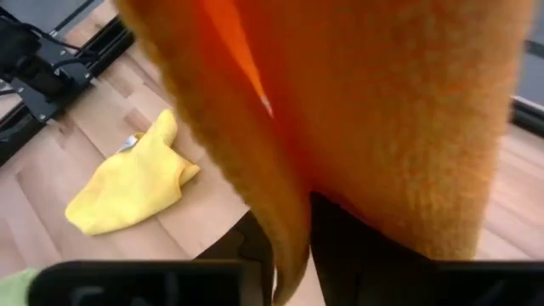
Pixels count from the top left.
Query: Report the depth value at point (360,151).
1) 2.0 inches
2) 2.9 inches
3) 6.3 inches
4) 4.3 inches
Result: 2) 2.9 inches
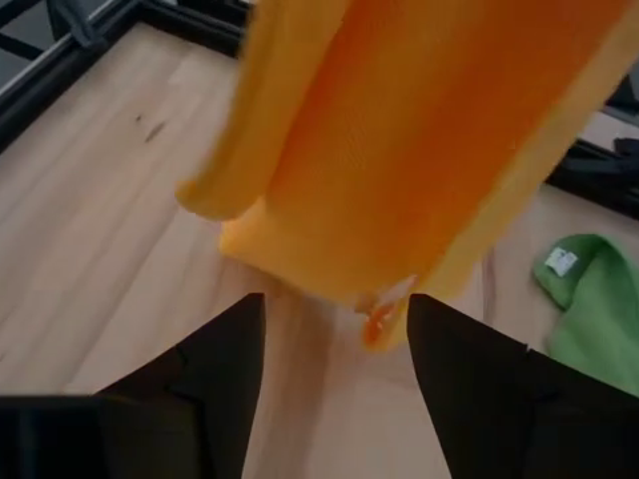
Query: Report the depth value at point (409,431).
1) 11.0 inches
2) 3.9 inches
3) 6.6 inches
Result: 1) 11.0 inches
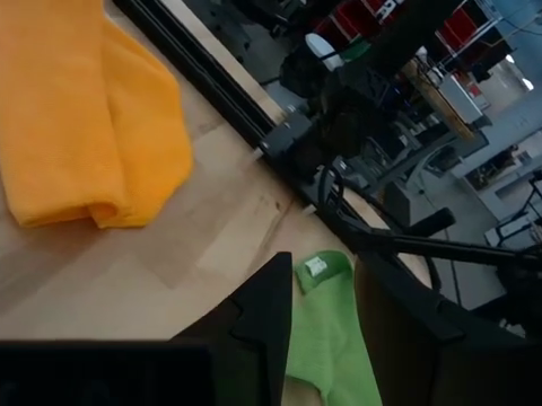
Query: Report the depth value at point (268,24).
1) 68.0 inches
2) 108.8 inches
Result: 2) 108.8 inches
